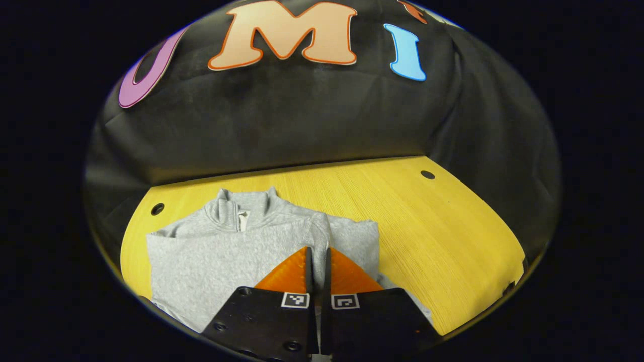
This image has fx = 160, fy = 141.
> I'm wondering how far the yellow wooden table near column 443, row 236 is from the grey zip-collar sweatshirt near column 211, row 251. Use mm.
approx. 446 mm
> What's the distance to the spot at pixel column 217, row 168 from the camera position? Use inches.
approx. 14 in
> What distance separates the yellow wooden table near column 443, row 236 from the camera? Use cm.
approx. 26 cm
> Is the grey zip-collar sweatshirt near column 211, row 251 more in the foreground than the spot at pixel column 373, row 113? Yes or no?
yes
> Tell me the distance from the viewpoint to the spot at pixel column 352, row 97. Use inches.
approx. 14 in
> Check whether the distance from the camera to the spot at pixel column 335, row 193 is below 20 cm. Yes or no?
no
